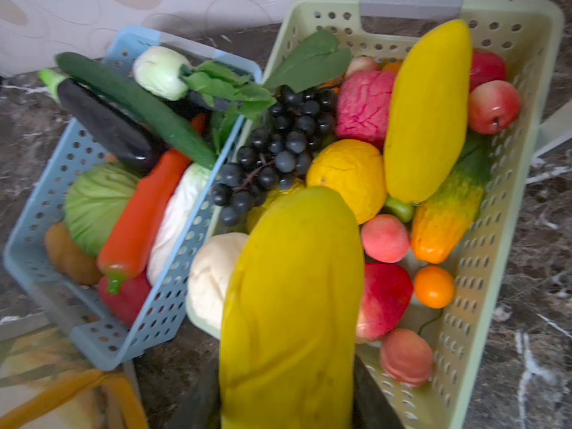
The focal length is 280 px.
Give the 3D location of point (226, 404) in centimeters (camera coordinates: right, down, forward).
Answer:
(-1.5, 4.4, 7.0)

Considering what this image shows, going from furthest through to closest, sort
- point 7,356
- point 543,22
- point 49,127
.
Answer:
1. point 49,127
2. point 7,356
3. point 543,22

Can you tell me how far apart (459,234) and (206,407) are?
22.0cm

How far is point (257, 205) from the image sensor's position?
243 mm

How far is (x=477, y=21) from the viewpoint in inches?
8.54

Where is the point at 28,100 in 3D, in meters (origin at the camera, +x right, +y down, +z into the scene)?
(-0.468, -0.193, 0.507)

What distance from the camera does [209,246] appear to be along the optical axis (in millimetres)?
206

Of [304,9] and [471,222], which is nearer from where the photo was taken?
[471,222]

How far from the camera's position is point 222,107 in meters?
0.279

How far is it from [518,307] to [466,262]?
0.214 feet

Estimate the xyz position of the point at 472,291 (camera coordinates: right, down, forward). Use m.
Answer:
(0.129, 0.050, 0.195)

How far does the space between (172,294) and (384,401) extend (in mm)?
254

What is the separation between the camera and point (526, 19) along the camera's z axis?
0.201 meters

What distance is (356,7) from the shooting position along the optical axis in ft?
0.804

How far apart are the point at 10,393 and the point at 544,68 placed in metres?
0.449

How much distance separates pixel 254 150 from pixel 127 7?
0.331 meters

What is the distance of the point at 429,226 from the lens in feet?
0.741

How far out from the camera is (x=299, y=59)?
0.244 meters

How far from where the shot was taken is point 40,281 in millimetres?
307

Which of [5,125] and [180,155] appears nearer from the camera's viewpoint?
[180,155]

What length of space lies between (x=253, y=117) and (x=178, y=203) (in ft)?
0.358

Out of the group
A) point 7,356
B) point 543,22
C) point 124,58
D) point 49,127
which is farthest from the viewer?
point 49,127

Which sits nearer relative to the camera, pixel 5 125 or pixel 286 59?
pixel 286 59
